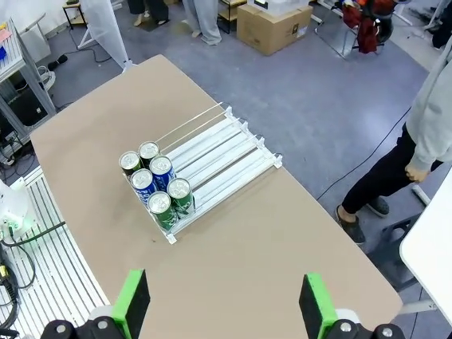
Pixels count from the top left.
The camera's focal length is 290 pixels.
distance the blue beverage can at <160, 167> and the green can at <160, 207>
Round it. Say it as you would aloud.
four inches
Camera distance of the green can at <160, 207>? Round it. Say it as you would aloud.
twenty-four inches
More than 0.8 inches wide: is that true of the green can at <160, 207>?
yes
